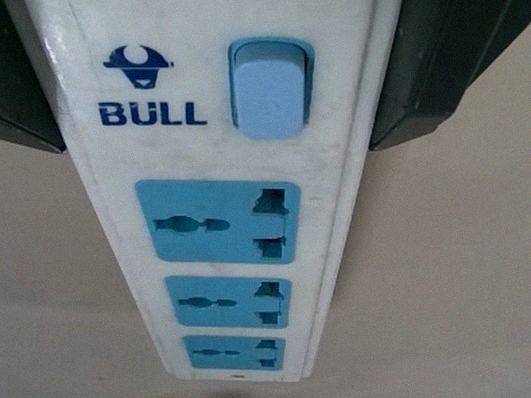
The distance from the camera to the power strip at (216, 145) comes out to 3.7 in.
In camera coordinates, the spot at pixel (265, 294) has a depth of 5.9 in.
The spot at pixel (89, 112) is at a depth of 3.5 in.
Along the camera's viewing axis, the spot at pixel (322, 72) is 3.1 in out.
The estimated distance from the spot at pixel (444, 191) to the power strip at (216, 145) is 3.8 in.
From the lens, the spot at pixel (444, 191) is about 6.6 in away.
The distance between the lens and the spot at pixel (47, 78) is 3.2 in.
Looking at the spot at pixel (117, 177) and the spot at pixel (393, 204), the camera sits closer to the spot at pixel (117, 177).
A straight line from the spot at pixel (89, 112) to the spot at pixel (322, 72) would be 1.5 in long.
